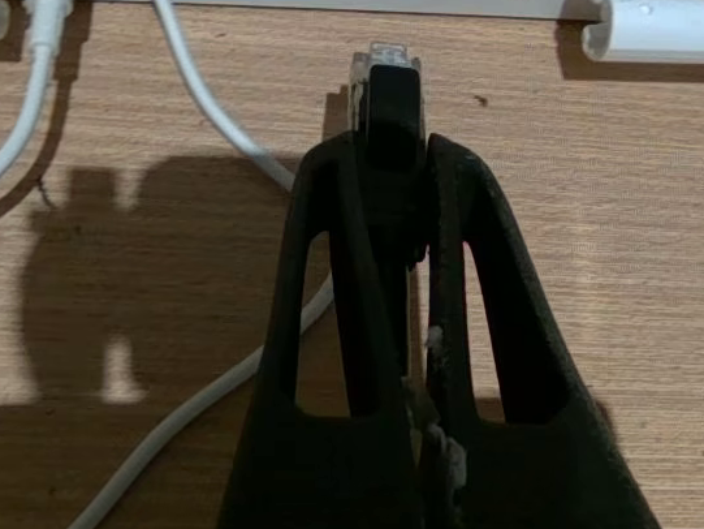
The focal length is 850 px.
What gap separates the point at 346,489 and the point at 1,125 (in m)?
0.129

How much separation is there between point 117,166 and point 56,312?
3.3cm

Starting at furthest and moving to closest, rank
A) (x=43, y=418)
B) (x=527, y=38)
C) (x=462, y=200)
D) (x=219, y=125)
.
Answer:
(x=527, y=38), (x=219, y=125), (x=43, y=418), (x=462, y=200)

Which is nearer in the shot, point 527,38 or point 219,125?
point 219,125

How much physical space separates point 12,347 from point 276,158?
6.3 centimetres

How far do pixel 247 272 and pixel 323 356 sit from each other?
0.023 metres

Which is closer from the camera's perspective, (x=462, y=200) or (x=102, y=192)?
(x=462, y=200)

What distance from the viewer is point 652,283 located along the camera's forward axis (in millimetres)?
177

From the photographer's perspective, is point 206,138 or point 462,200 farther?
point 206,138

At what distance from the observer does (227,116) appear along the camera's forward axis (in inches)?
6.92

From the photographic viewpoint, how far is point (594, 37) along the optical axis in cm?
18.6

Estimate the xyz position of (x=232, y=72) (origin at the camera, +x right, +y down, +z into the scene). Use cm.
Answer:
(-2.7, -4.2, 18.7)

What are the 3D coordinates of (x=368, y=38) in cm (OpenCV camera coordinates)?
(0.3, -5.2, 19.5)

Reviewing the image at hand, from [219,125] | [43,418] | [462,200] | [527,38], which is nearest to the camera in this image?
[462,200]

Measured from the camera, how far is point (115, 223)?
16.9 centimetres

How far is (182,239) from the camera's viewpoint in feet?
0.554

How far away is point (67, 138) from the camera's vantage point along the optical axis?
17.5 cm

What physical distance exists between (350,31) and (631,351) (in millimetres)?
93

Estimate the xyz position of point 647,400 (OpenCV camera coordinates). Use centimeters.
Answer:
(5.5, 2.6, 16.5)

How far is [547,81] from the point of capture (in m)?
0.197

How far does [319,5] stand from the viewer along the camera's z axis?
19.6cm

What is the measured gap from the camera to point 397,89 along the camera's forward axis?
140 mm
